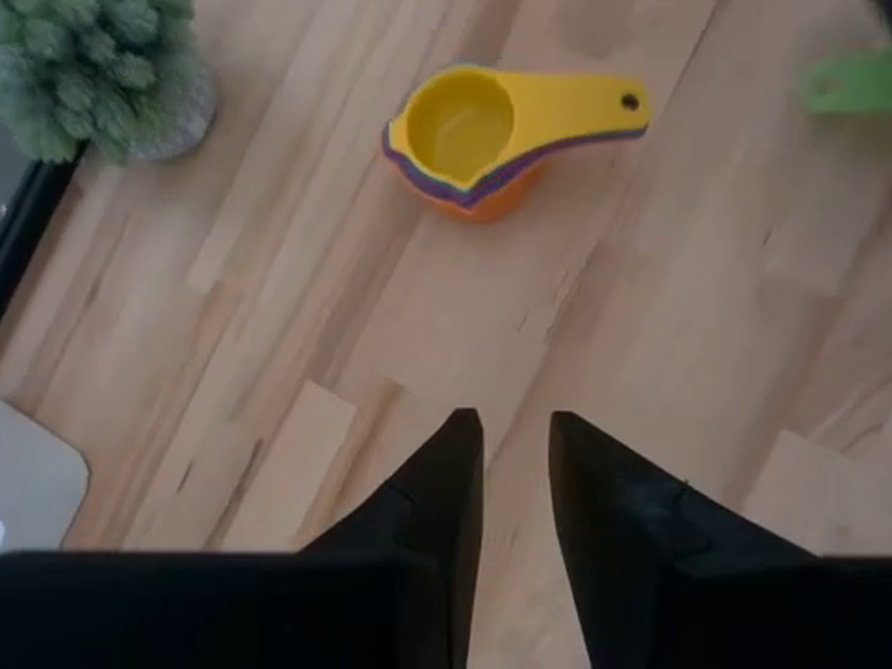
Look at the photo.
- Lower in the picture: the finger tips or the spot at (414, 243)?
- the finger tips
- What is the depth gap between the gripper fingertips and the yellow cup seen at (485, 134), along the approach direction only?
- 26.6 centimeters
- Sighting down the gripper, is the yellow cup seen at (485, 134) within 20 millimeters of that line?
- no
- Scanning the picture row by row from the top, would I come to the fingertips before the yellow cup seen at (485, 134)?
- no
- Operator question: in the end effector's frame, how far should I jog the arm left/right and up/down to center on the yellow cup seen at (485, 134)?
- 0.2 centimeters to the left, 4.9 centimeters up
